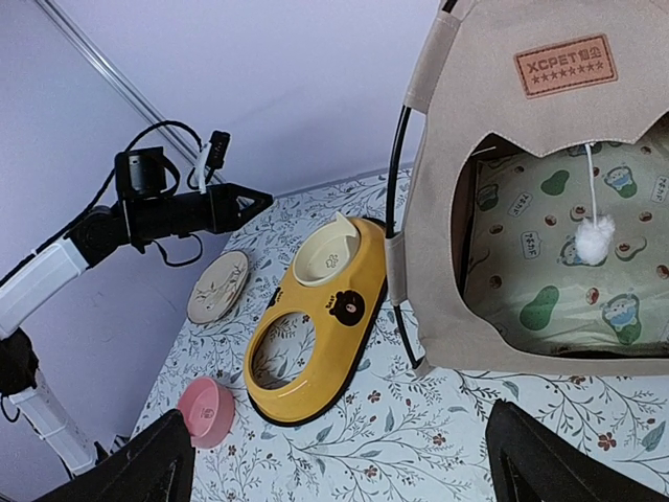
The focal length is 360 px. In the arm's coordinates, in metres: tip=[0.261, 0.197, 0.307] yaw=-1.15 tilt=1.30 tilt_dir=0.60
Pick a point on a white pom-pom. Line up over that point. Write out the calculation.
White pom-pom: pixel (593, 237)
Where the gripper would land: (507, 485)
Offset right in the picture ~ 0.145 m
Offset up in the picture ~ 0.145 m
Picture right, in the arm's axes = (cos(yaw), sin(yaw)) = (cos(-1.15), sin(-1.15)) = (0.408, -0.913)
Picture up, in the arm's axes = (-sin(yaw), cos(yaw)) = (0.913, 0.408)
Move = offset right * picture right + offset up * picture up = 0.145 * (0.408, -0.913) + 0.145 * (0.913, 0.408) = (0.192, -0.073) m
New position = tip + move = (0.261, 0.197) + (0.192, -0.073) = (0.453, 0.124) m
Length of the move = sqrt(0.192**2 + (-0.073)**2) = 0.205 m
Lined up already (within 0.02 m)? 0.205 >= 0.02, so no
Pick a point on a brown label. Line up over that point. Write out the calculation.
Brown label: pixel (579, 63)
Where the gripper would land: (507, 485)
Offset right in the picture ~ 0.167 m
Offset up in the picture ~ 0.164 m
Picture right, in the arm's axes = (cos(yaw), sin(yaw)) = (cos(-1.15), sin(-1.15)) = (0.408, -0.913)
Picture up, in the arm's axes = (-sin(yaw), cos(yaw)) = (0.913, 0.408)
Move = offset right * picture right + offset up * picture up = 0.167 * (0.408, -0.913) + 0.164 * (0.913, 0.408) = (0.218, -0.086) m
New position = tip + move = (0.261, 0.197) + (0.218, -0.086) = (0.479, 0.111) m
Length of the move = sqrt(0.218**2 + (-0.086)**2) = 0.234 m
Lined up already (within 0.02 m)? 0.234 >= 0.02, so no
